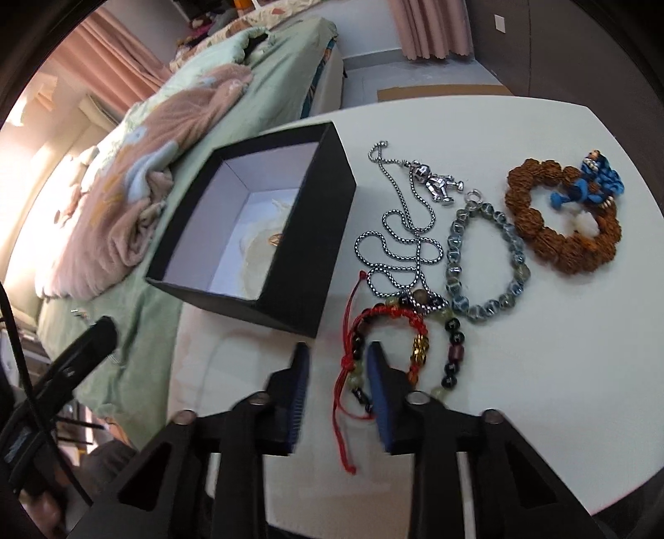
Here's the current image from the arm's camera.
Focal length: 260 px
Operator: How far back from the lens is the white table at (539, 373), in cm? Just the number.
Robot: 9.4
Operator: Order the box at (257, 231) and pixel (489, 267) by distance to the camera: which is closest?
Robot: pixel (489, 267)
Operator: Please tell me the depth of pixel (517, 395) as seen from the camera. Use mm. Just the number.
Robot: 95
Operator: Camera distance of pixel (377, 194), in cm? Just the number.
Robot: 16.9
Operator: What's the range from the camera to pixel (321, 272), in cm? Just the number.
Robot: 14.1
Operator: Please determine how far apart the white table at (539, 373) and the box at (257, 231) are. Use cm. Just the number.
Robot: 20.8
